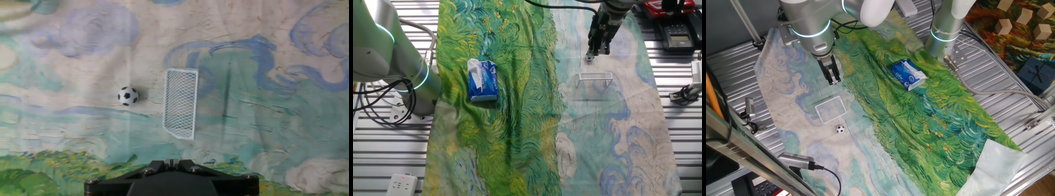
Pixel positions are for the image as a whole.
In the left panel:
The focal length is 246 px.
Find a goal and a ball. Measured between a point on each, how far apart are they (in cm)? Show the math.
Goal: pixel (181, 103), depth ≈ 44.4 cm
Ball: pixel (128, 95), depth ≈ 42.0 cm
Difference across the image ≈ 9.3 cm
Depth difference = 44.4 - 42.0 = 2.4 cm
Total distance = √(difference across the image² + depth difference²) = √(9.3² + 2.4²) = 9.6 cm
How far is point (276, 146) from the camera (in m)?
0.43
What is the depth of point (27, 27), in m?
0.46
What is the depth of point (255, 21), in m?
0.42
